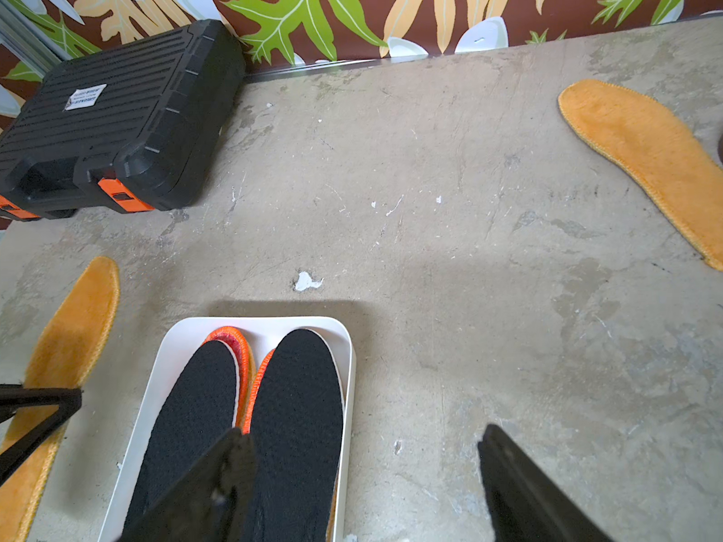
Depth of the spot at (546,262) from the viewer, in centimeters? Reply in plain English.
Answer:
The camera sees the spot at (546,262) at a depth of 27.2 centimeters.
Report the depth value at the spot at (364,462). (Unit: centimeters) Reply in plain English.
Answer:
Relative to the camera, the spot at (364,462) sits at a depth of 24.3 centimeters.
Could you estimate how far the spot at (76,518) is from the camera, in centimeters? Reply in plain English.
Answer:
In this image, the depth of the spot at (76,518) is roughly 27.9 centimeters.
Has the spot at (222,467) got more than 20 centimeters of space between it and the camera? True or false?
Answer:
False.
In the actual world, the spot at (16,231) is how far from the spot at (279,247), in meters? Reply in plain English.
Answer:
The spot at (16,231) and the spot at (279,247) are 0.483 meters apart.
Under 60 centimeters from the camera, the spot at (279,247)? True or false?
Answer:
True.
